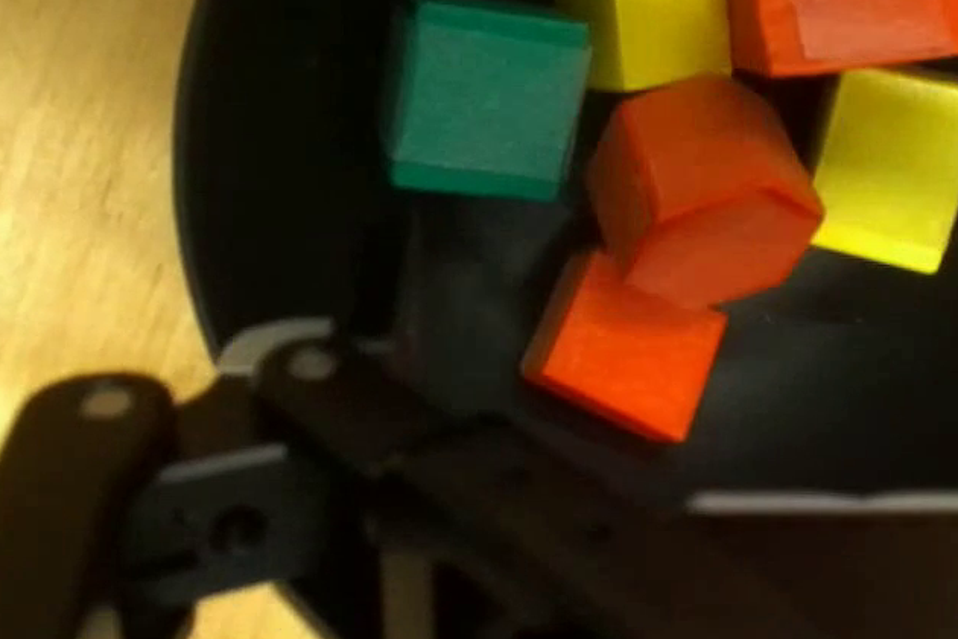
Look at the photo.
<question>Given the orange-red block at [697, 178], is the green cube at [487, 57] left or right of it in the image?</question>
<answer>left</answer>
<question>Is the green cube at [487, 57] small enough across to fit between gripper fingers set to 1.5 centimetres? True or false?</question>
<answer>false</answer>
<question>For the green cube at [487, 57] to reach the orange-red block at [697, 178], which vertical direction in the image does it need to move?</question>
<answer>down</answer>
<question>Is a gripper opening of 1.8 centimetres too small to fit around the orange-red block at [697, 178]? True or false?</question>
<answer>true</answer>
